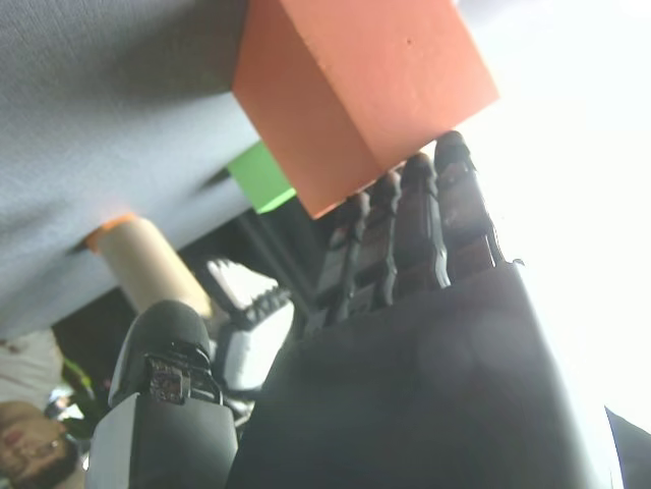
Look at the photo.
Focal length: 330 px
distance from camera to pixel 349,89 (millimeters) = 146
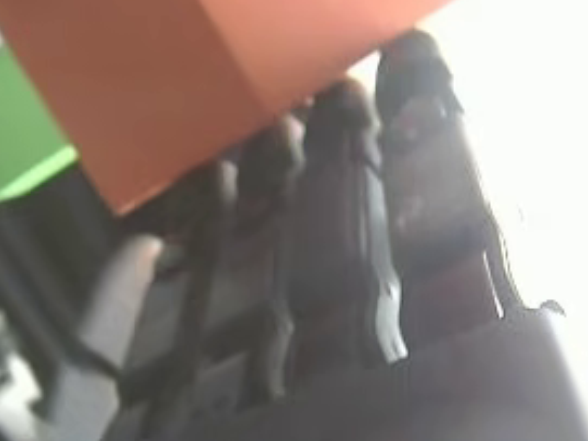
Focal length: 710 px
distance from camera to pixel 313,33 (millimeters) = 164
